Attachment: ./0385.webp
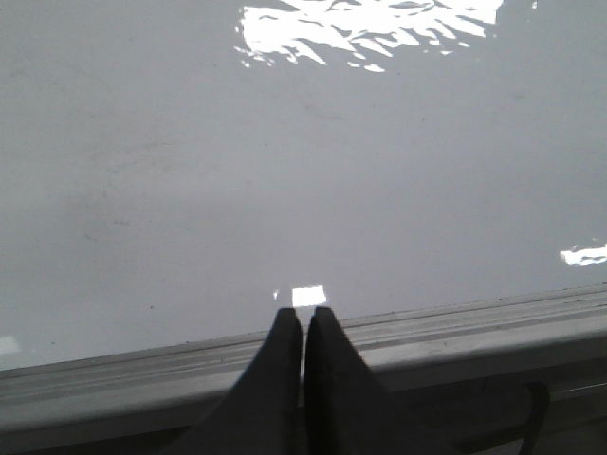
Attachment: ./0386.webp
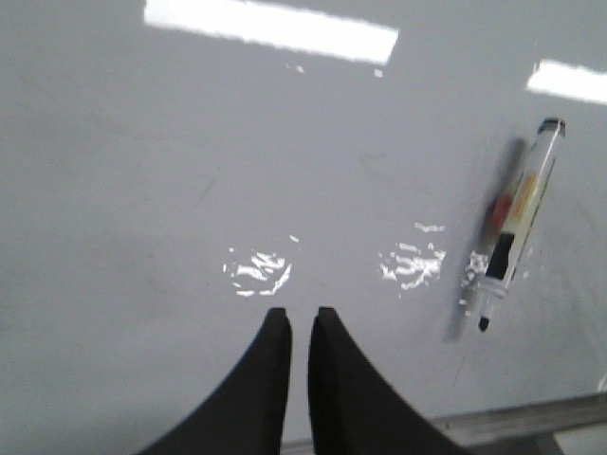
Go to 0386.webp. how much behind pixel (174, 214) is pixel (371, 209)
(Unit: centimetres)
4.0 cm.
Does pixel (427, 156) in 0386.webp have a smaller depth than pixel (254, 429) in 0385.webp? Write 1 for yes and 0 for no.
0
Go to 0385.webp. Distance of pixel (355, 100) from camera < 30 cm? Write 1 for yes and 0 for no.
1
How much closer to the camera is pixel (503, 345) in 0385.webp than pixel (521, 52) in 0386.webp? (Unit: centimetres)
12.5 cm.
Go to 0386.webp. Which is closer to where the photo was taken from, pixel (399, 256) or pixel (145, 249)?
Pixel (145, 249).
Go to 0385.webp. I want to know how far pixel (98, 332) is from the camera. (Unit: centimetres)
17.6 cm.
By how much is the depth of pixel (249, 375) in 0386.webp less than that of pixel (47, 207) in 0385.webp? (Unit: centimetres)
10.8 cm.
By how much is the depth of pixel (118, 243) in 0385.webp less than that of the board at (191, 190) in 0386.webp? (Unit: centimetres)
3.7 cm.
